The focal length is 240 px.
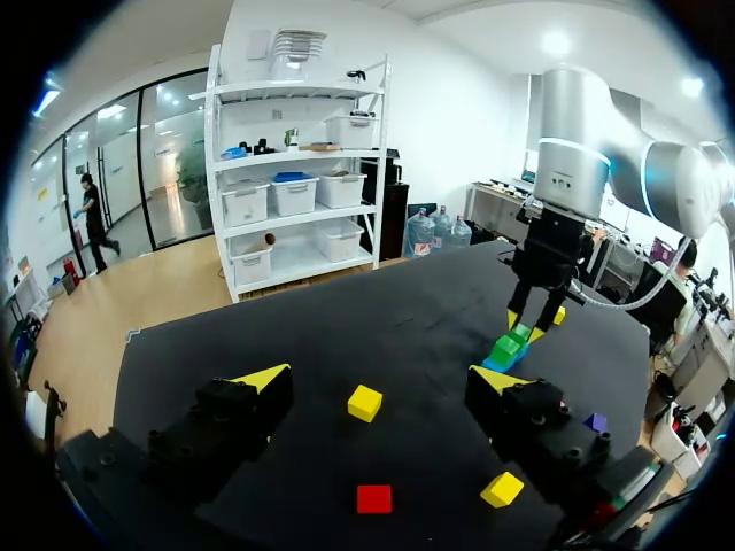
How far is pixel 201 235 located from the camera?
250.7cm

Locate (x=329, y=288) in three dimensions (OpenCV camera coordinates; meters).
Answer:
(-0.101, 0.017, 0.486)

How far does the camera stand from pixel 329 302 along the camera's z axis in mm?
449

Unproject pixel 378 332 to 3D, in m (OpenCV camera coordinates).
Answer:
(0.000, 0.085, 0.389)

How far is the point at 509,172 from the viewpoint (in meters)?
2.821

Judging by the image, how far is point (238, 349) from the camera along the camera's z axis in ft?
1.054

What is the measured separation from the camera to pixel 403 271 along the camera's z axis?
0.569 m

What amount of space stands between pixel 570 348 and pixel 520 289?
226 mm

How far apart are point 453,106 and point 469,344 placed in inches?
106.37

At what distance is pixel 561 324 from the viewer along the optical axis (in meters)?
0.422

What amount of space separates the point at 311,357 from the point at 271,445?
0.148 meters

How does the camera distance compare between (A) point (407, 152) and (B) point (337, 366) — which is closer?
(B) point (337, 366)

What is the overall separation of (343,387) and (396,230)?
1.844 m

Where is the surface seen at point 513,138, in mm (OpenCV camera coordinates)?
(1875, -1972, 2540)

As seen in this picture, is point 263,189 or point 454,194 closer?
point 263,189

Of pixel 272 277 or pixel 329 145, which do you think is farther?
pixel 272 277

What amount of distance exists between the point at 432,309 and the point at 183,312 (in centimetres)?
177.9

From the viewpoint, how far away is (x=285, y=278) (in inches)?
60.38

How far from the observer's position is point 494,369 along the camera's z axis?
0.968 feet

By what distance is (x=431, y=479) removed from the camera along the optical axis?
189 millimetres

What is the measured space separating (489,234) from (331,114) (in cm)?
183.5

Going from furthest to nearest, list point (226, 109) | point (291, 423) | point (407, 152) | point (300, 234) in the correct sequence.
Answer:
1. point (407, 152)
2. point (300, 234)
3. point (226, 109)
4. point (291, 423)

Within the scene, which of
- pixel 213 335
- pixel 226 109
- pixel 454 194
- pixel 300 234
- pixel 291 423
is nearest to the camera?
pixel 291 423
